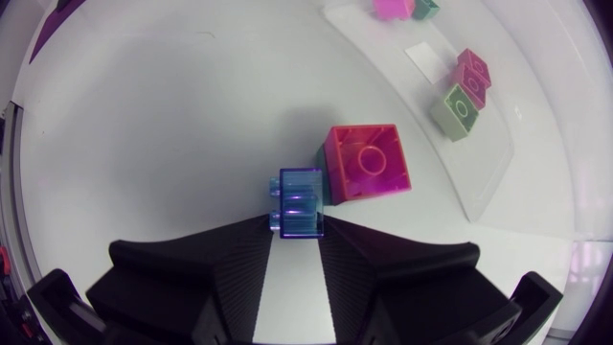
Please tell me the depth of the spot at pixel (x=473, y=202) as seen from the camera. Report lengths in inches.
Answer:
5.3
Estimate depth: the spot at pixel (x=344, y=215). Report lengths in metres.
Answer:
0.126
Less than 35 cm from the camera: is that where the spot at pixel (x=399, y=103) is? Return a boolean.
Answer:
True
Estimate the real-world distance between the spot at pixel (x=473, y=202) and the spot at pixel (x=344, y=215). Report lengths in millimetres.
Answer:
119
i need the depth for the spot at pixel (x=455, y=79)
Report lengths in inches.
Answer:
5.7
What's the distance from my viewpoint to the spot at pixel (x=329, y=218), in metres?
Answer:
0.097
